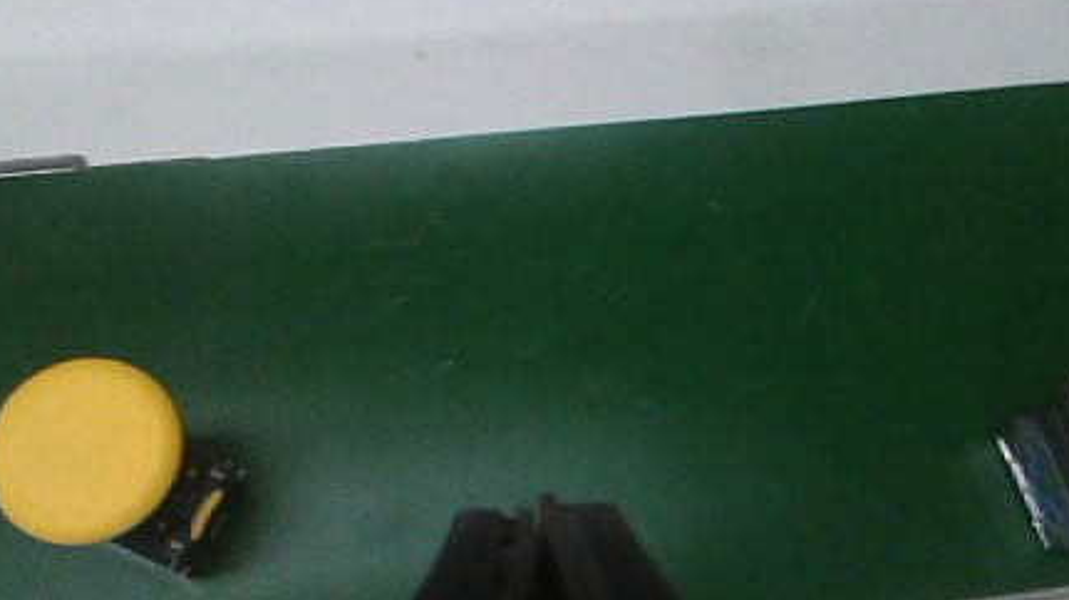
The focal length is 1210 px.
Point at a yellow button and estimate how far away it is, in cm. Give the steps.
Pixel: (85, 440)
Edge pixels: (84, 358), (84, 544)
Size in pixels = 544 - 358 = 186 px
Real size ≈ 4.0 cm
Distance from the camera = focal length · real size / size in pixels = 1210 · 4.0 / 186 = 26.0 cm
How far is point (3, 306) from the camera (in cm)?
32.8
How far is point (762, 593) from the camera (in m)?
0.317
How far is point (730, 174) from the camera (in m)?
0.351
